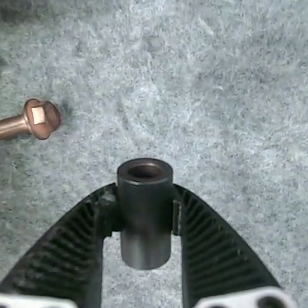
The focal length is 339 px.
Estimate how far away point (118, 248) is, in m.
0.197
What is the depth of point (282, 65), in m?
0.160
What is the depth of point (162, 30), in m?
0.156
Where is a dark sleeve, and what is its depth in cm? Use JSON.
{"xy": [146, 187], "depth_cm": 11.5}
